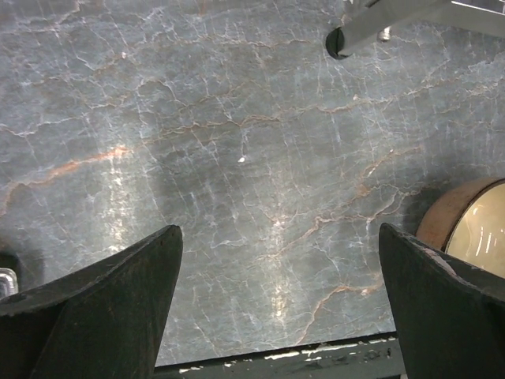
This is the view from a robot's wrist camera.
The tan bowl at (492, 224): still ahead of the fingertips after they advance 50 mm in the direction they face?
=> Yes.
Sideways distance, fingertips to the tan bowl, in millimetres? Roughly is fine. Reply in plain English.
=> 193 mm right or so.
